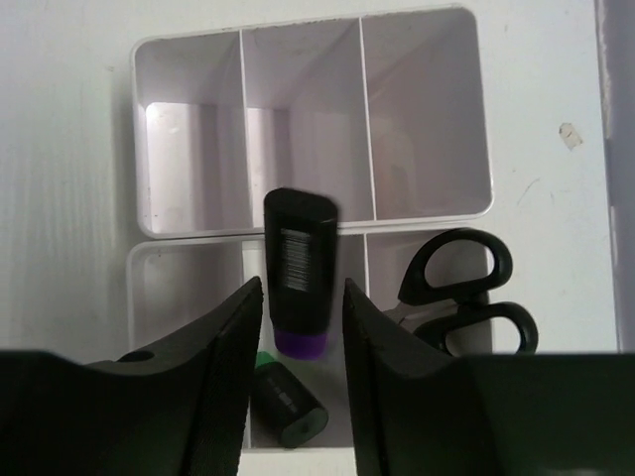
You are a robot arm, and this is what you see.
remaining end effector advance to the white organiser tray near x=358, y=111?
7.4 centimetres
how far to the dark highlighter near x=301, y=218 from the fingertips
4.5 centimetres
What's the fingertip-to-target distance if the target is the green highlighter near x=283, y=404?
5.6 centimetres
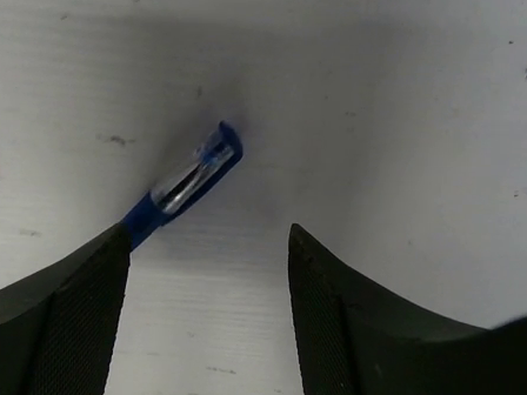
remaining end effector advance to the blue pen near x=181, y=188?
0.7 centimetres
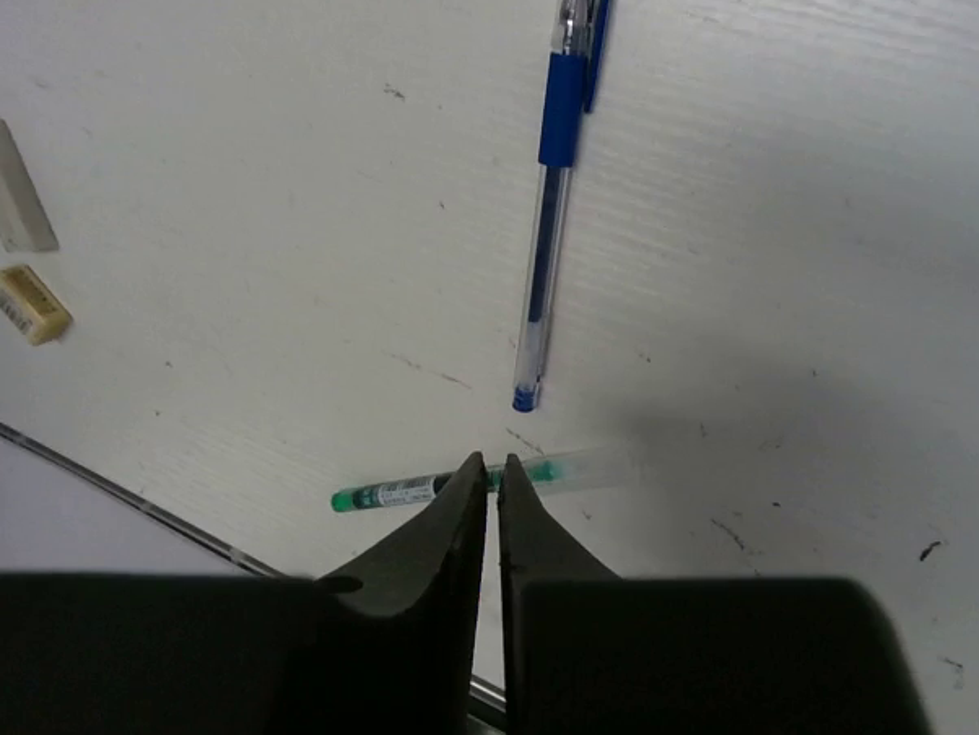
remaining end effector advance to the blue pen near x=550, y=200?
8.5 centimetres
